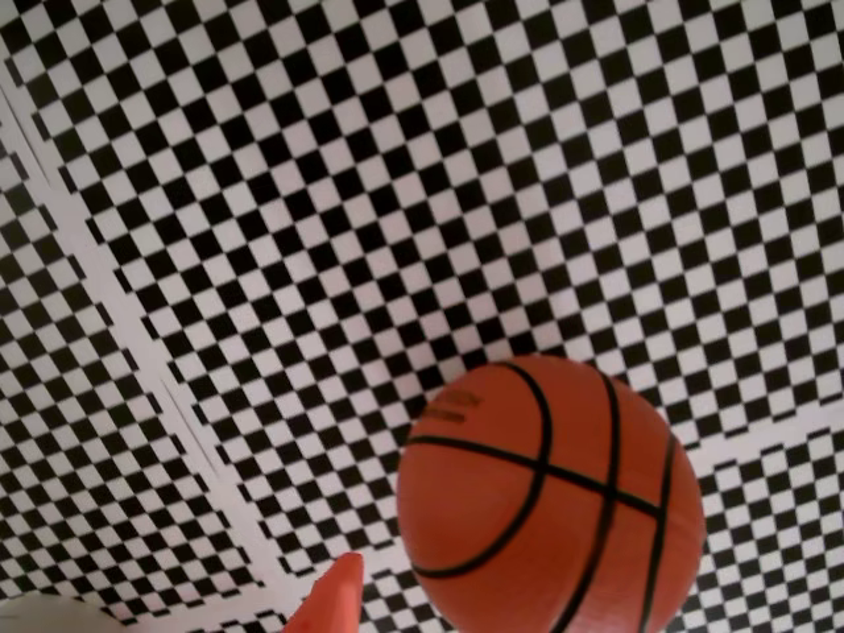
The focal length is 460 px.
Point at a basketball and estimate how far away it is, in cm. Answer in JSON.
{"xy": [547, 495], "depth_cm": 7.6}
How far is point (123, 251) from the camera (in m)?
0.117
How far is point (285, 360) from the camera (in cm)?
12.4
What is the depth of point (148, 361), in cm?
12.5
